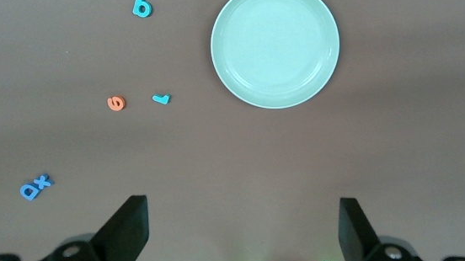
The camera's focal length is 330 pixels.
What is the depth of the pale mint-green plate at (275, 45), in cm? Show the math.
Real size ≈ 19.8 cm
Opposite edges: (230, 90), (320, 0)
Size in the image = √((320 − 230)² + (90 − 0)²) = 127 px
Distance = focal length × real size ÷ size in the image = 330 × 19.8 ÷ 127 = 51.4 cm
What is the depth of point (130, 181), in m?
0.60
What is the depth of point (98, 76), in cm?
54.0
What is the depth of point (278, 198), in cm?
61.4
